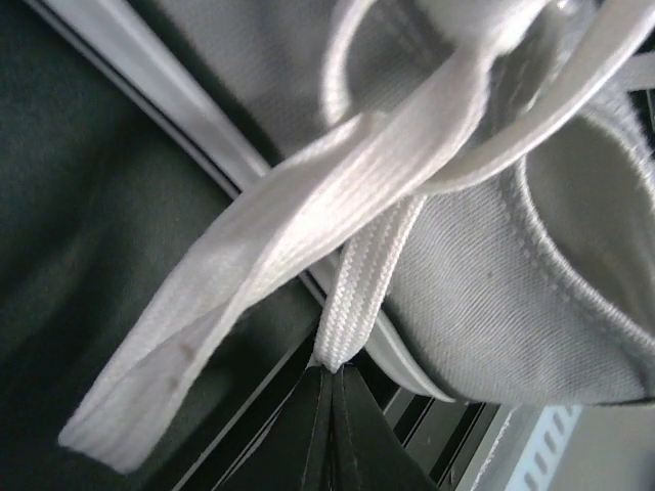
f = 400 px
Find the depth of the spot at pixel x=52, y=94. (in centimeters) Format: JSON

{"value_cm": 7.0}

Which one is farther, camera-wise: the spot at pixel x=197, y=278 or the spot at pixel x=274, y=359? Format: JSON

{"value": "spot at pixel x=274, y=359"}

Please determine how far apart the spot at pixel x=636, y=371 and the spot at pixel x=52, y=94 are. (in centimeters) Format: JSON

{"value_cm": 13.0}

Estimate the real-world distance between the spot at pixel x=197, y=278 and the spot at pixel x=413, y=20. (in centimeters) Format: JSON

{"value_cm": 5.7}

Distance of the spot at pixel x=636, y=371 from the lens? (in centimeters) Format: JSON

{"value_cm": 8.7}

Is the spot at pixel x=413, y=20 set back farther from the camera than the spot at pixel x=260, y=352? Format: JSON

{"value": false}

